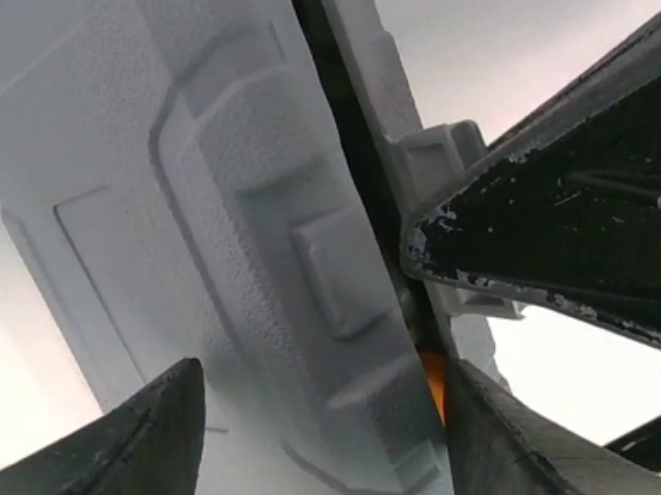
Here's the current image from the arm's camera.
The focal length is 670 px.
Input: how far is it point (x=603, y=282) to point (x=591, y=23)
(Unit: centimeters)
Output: 13.9 cm
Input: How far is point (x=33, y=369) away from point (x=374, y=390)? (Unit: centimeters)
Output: 16.1 cm
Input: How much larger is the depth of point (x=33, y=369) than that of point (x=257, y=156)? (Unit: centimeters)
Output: 11.7 cm
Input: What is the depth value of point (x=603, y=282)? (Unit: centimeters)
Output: 10.8 cm
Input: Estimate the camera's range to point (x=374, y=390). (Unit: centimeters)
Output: 12.4 cm
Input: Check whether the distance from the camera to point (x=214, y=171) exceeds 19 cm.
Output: nope
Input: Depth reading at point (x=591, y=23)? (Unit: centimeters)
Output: 21.7 cm
